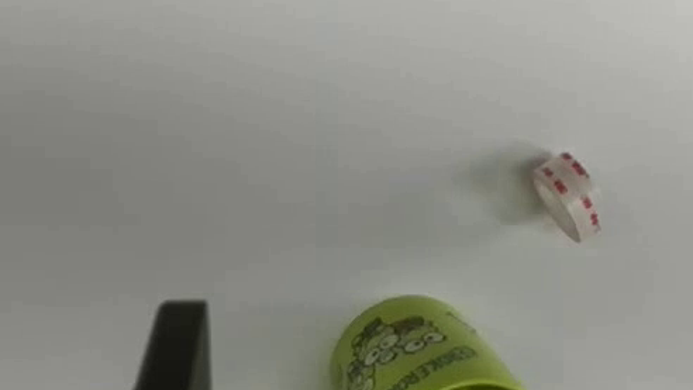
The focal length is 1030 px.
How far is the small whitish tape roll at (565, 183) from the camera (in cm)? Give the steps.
Actual span ≈ 4.3 cm
Opposite edges: (548, 160), (592, 233)
Apparent span = sqrt((592 - 548)^2 + (233 - 160)^2) = 85 px
Distance = focal length * actual span / apparent span = 1030 * 4.3 / 85 = 52.1 cm
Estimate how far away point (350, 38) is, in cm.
49.3
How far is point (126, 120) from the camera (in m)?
0.484
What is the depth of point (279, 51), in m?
0.488
